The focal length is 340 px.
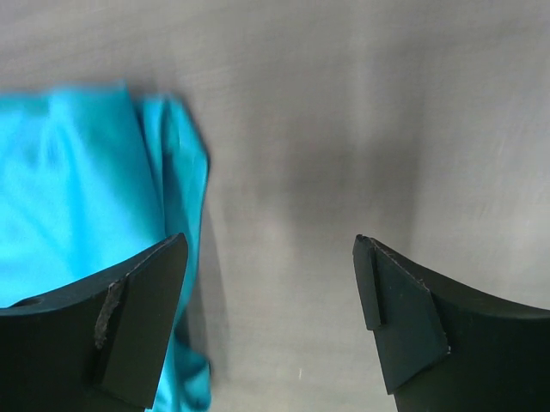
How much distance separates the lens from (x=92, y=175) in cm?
16.1

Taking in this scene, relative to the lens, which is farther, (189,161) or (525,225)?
(189,161)

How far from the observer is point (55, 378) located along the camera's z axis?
0.215 feet

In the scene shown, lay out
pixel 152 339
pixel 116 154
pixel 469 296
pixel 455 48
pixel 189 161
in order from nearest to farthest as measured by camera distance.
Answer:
pixel 469 296, pixel 152 339, pixel 455 48, pixel 116 154, pixel 189 161

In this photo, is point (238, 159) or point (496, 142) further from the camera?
point (238, 159)

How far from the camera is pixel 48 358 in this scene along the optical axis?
2.43 inches

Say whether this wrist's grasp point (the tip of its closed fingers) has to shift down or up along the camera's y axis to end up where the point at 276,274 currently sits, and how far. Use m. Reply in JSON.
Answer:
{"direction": "down", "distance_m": 0.021}

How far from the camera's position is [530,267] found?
0.146m

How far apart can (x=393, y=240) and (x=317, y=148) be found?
0.058 m

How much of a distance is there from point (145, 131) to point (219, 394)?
17.9 cm

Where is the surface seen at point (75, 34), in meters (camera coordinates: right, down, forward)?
(-0.118, -0.100, 0.195)

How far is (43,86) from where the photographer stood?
0.696 ft

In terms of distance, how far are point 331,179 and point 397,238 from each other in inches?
1.68

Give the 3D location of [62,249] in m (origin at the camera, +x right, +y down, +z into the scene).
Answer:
(-0.123, 0.025, 0.192)

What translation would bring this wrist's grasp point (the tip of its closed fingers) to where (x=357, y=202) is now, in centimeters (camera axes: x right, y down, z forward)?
(4.2, -2.0, 1.5)

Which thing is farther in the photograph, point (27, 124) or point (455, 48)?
point (27, 124)

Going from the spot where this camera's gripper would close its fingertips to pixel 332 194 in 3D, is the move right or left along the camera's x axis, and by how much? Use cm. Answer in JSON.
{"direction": "right", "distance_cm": 3.1}

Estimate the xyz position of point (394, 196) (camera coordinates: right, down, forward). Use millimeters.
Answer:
(56, -4, 158)

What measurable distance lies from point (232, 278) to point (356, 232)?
8.0 centimetres

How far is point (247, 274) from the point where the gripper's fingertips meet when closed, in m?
0.054

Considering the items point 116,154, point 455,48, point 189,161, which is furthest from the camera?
point 189,161

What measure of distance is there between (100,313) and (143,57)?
0.500 ft

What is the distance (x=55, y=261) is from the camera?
19.7 centimetres

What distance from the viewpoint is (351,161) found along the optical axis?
0.526 feet

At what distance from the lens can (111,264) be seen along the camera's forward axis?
18.0 cm

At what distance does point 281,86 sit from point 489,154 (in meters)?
0.097

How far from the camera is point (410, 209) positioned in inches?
6.18
